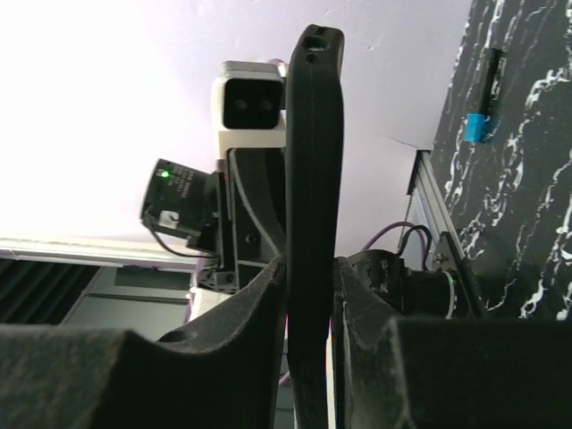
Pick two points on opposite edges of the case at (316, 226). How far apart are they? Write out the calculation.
Actual span ≈ 1.4 cm
Edges: (286, 226), (336, 227)
Span in the image = √((336 − 286)² + (227 − 226)²) = 50 px
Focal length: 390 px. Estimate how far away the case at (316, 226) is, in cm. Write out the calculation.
Depth = focal length × actual span ÷ span in the image = 390 × 1.4 ÷ 50 = 10.9 cm
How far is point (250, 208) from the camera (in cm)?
24.0
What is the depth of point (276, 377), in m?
0.122
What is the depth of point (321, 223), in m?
0.109
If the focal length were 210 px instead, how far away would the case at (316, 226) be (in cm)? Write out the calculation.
Depth = focal length × actual span ÷ span in the image = 210 × 1.4 ÷ 50 = 5.9 cm
